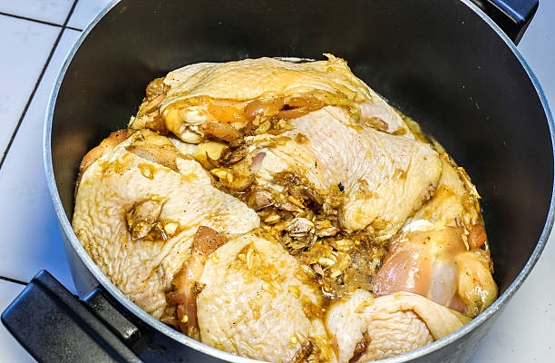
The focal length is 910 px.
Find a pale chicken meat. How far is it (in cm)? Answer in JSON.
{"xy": [258, 95], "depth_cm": 52.0}
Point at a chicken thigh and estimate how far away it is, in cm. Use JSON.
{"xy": [355, 168], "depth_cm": 51.4}
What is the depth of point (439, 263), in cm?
49.4
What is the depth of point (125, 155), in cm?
50.3
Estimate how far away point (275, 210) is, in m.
0.501
